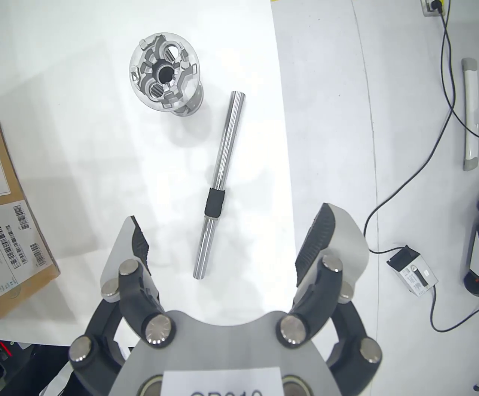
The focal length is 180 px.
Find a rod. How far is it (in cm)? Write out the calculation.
Position in the image: (224, 157)
Edges: (197, 279), (239, 92)
Apparent span = sqrt((239 - 197)^2 + (279 - 92)^2) = 192 px
Physical span: about 23.6 cm
Depth = focal length * physical span / apparent span = 180 * 23.6 / 192 = 22.1 cm
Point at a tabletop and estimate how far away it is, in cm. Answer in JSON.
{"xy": [94, 169], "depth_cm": 21.6}
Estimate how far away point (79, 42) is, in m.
0.18
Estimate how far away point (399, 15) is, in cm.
64.9
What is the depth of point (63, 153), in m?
0.21
